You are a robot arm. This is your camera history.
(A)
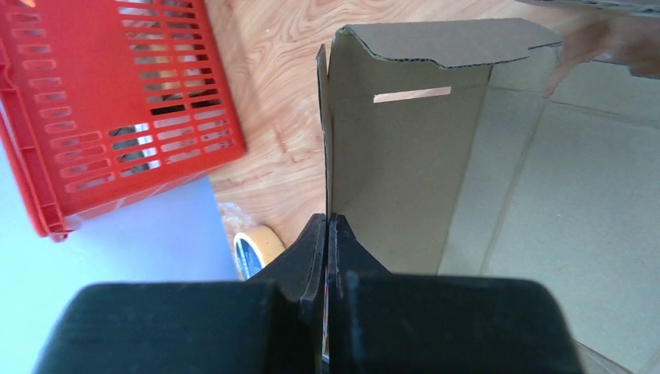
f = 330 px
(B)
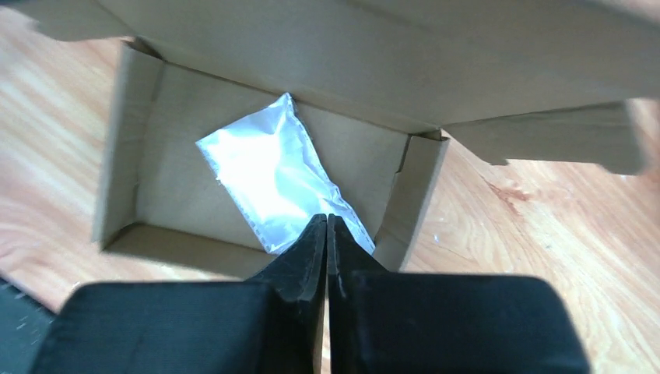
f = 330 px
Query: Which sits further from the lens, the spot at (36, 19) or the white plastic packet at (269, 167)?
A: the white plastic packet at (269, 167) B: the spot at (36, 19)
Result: A
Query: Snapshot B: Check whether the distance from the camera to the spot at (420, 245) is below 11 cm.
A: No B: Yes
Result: A
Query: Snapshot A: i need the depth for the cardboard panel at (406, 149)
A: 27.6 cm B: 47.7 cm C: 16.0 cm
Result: C
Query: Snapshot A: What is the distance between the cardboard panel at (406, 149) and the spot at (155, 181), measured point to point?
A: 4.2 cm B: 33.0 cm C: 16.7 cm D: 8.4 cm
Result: B
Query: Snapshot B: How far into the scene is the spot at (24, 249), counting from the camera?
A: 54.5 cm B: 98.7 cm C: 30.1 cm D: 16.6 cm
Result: D
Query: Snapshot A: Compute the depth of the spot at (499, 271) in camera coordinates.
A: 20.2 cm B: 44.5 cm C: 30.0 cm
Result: A
